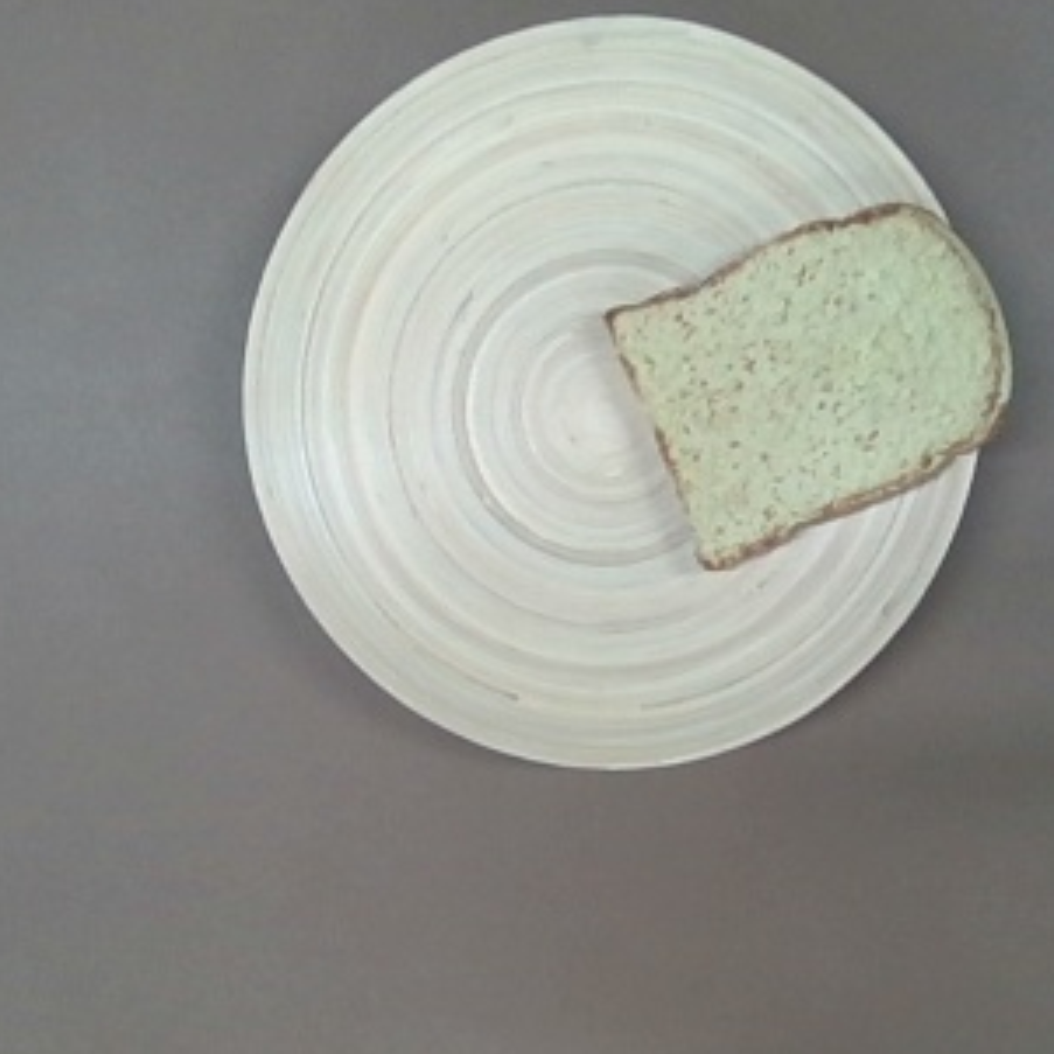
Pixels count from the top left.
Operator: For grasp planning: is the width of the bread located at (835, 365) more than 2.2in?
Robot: yes
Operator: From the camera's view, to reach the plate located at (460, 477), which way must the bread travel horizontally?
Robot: left
